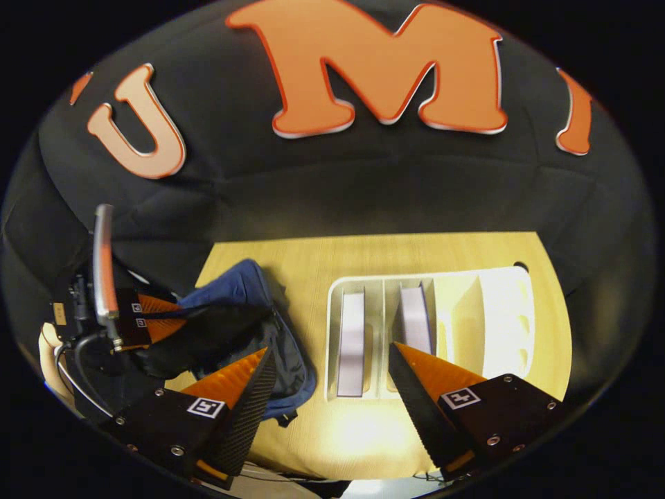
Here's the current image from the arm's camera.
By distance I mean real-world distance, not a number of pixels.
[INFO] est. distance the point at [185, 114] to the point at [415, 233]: 64 centimetres
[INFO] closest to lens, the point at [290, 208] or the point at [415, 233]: the point at [290, 208]
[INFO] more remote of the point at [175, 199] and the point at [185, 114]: the point at [175, 199]
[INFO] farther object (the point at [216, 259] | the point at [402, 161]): the point at [216, 259]
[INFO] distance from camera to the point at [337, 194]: 46 centimetres
